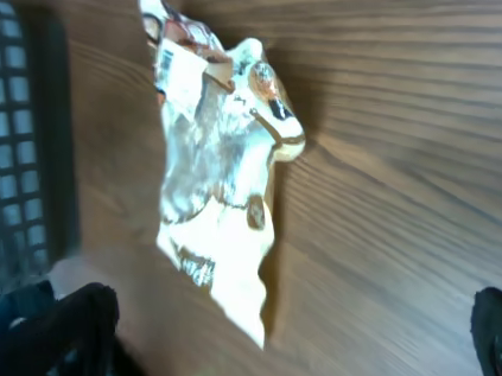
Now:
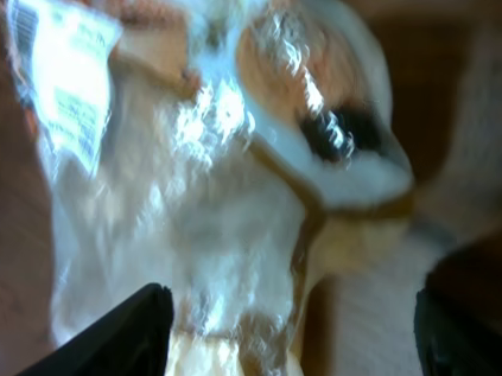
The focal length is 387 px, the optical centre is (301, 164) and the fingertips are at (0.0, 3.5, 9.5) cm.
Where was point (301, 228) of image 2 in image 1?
[271, 147]
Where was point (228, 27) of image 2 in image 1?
[246, 66]
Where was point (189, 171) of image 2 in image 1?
[229, 120]
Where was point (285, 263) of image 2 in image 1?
[266, 163]
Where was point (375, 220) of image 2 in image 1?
[296, 143]
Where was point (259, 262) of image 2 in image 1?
[256, 162]
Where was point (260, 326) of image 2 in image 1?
[256, 200]
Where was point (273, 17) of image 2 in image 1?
[261, 63]
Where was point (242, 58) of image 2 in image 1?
[250, 78]
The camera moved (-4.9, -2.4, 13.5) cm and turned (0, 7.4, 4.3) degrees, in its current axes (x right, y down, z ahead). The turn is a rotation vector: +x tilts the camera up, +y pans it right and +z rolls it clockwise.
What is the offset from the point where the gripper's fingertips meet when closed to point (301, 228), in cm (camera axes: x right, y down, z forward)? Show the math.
Same point in image 1: (271, 147)
Lens distortion: small
With the camera's turn undone = (271, 147) rotated by (0, -7.4, -4.3) degrees = (219, 151)
Parallax in x = 219 - 301 = -82 px
Pixels from centre = 219 - 301 = -82 px
Depth = (focal length * move right - pixels from centre * move ahead) / parallax = (387 * (-4.9) - (-82) * 13.5) / (-82) = (-1896.3 - (-1107)) / (-82) = -789.3 / (-82) = 9.6 cm
Right of the camera = (x - centre x) * depth / focal length = (301 - 301) * 9.6 / 387 = 0.0 cm
Down from the camera = (y - centre y) * depth / focal length = (228 - 164) * 9.6 / 387 = 1.6 cm
From the fingertips = (right, down, depth) - fingertips = (0.0, 1.6, 9.6) - (0.0, 3.5, 9.5) = (0.0, -1.9, 0.1) cm
Would closing now pinch that exact spot? maybe
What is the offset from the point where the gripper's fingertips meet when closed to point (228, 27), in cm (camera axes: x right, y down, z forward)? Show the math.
Same point in image 1: (246, 66)
Lens distortion: small
With the camera's turn undone = (246, 66) rotated by (0, -7.4, -4.3) degrees = (186, 70)
Parallax in y = 70 - 27 = 43 px
Pixels from centre = 70 - 164 = -94 px
Depth = (focal length * move down - pixels from centre * move ahead) / parallax = (387 * (-2.4) - (-94) * 13.5) / 43 = (-928.8 - (-1269)) / 43 = 340.2 / 43 = 7.9 cm
Right of the camera = (x - centre x) * depth / focal length = (228 - 301) * 7.9 / 387 = -1.5 cm
Down from the camera = (y - centre y) * depth / focal length = (27 - 164) * 7.9 / 387 = -2.8 cm
From the fingertips = (right, down, depth) - fingertips = (-1.5, -2.8, 7.9) - (0.0, 3.5, 9.5) = (-1.5, -6.3, -1.6) cm
Would closing now pinch that exact spot? no
